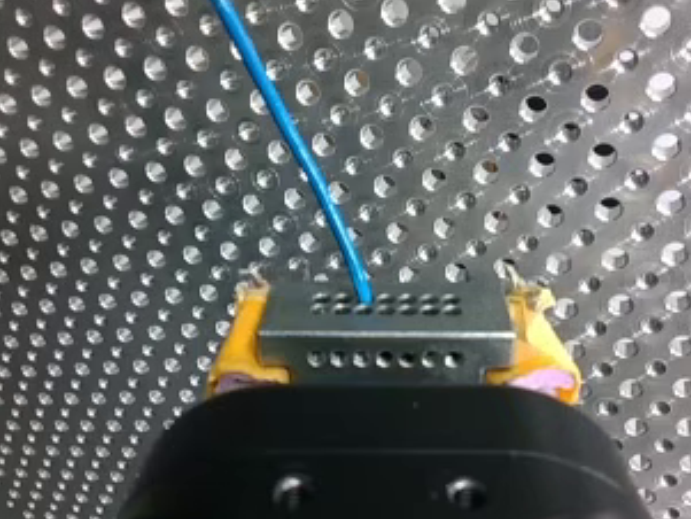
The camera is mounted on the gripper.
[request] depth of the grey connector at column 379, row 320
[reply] 120 millimetres
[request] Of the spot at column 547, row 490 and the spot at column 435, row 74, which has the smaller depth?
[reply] the spot at column 547, row 490
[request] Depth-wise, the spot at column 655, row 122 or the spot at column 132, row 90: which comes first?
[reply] the spot at column 655, row 122
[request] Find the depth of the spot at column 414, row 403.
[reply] 82 millimetres
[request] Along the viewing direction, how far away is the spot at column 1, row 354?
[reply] 402 millimetres
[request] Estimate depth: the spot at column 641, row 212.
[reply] 237 millimetres
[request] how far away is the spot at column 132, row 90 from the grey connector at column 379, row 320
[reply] 203 millimetres
